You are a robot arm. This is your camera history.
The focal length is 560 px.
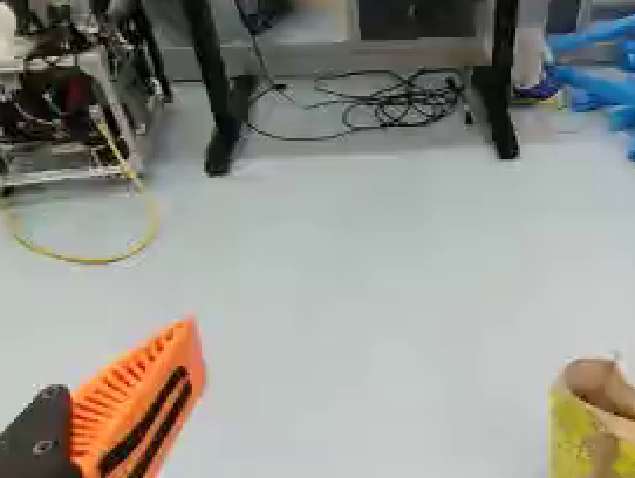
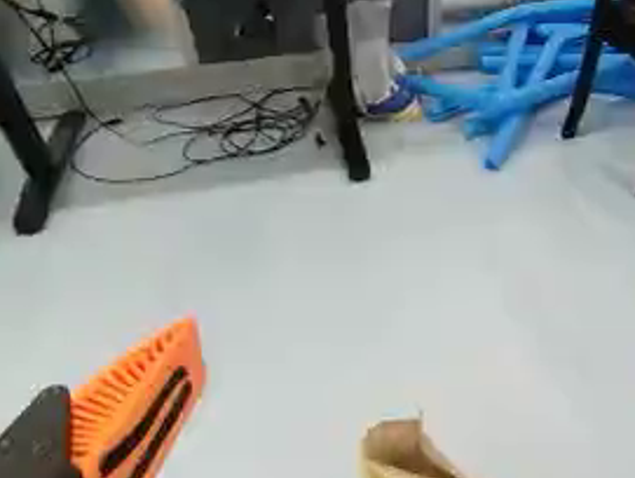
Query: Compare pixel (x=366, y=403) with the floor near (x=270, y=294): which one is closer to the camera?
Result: pixel (x=366, y=403)
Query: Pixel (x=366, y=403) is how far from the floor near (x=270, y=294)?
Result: 1.2ft
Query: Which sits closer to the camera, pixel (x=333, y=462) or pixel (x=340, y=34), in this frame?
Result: pixel (x=333, y=462)
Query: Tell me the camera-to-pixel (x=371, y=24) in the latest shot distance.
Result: 5.6ft
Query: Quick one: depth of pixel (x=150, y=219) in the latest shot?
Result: 5.3ft
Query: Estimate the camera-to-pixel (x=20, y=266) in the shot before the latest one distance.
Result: 5.1ft
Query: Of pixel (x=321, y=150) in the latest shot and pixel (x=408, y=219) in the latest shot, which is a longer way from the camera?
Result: pixel (x=321, y=150) in the latest shot
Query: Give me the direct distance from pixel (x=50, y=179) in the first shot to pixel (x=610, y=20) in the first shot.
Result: 6.4ft
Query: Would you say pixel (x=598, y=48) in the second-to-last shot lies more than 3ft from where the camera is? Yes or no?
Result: yes
